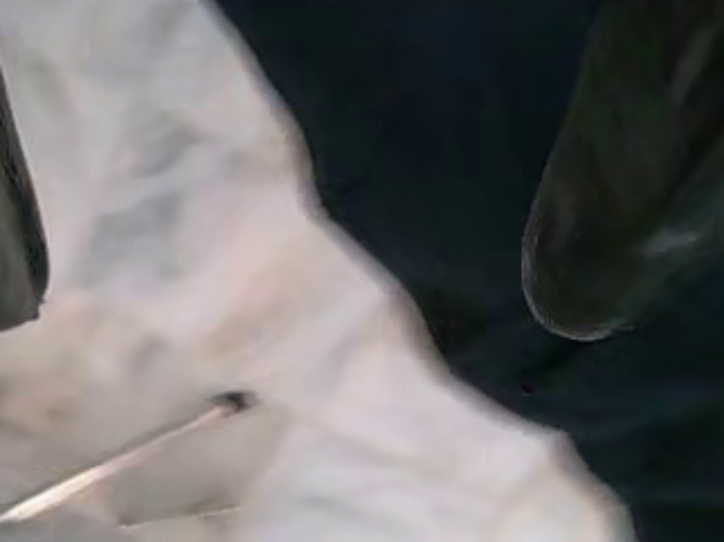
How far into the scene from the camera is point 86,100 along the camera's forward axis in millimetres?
1000

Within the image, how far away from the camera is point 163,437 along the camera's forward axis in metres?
1.002

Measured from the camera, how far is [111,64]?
0.984 m

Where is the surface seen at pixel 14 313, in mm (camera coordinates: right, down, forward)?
(-37, 4, 92)

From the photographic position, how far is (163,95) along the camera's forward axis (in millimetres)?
986

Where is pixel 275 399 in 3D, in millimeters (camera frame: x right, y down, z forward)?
(-105, 155, 1068)

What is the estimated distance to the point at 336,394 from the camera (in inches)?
41.61

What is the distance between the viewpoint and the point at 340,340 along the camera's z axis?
3.402 feet

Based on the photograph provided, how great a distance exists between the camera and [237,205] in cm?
101.0

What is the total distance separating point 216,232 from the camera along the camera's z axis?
3.351 feet

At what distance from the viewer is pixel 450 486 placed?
107.6 centimetres
